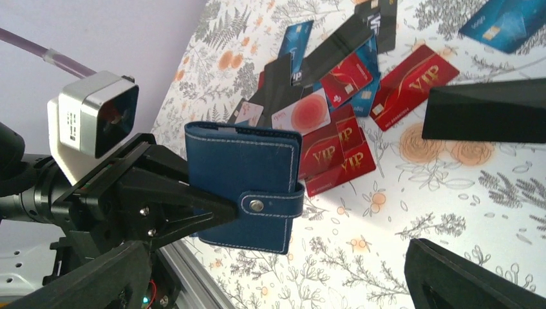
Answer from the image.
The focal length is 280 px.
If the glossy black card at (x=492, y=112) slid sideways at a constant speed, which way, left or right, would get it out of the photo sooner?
Right
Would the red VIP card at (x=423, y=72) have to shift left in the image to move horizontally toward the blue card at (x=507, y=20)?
No
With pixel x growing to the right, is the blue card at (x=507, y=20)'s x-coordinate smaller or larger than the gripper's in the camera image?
Larger
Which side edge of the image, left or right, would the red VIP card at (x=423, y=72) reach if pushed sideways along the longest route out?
Left
